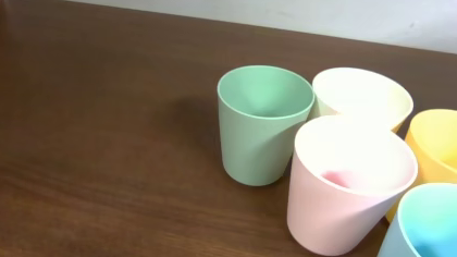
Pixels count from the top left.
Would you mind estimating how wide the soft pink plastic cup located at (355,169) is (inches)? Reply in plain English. The real-world width of the soft pink plastic cup located at (355,169) is close to 3.9 inches.
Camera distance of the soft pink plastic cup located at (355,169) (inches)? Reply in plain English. Along the camera's viewing axis, the soft pink plastic cup located at (355,169) is 10.6 inches out.
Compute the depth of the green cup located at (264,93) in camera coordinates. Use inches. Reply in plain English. The green cup located at (264,93) lies at roughly 12.2 inches from the camera.
